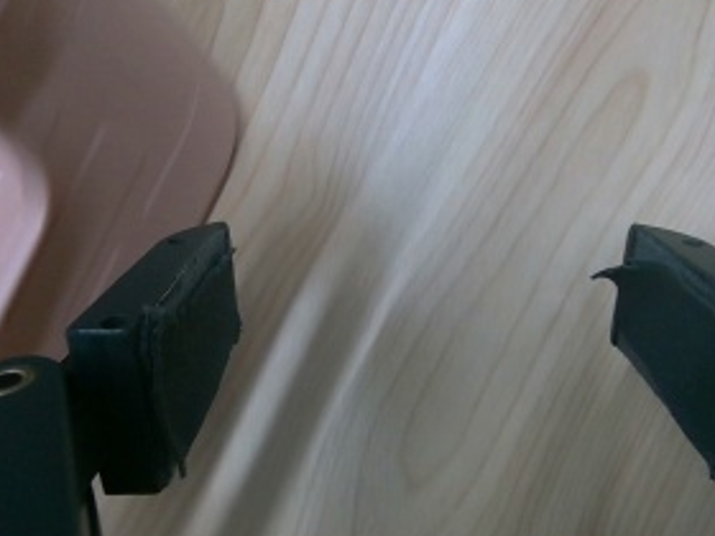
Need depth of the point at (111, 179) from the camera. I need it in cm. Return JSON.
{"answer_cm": 11.4}

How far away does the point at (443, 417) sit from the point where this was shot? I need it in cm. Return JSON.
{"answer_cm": 12.1}

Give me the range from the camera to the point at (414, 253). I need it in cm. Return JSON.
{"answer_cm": 13.1}

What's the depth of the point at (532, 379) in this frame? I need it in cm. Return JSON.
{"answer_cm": 11.7}

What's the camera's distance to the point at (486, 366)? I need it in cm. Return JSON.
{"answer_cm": 12.1}

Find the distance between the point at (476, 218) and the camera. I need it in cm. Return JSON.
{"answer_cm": 12.8}

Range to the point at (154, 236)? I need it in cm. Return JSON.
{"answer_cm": 13.3}

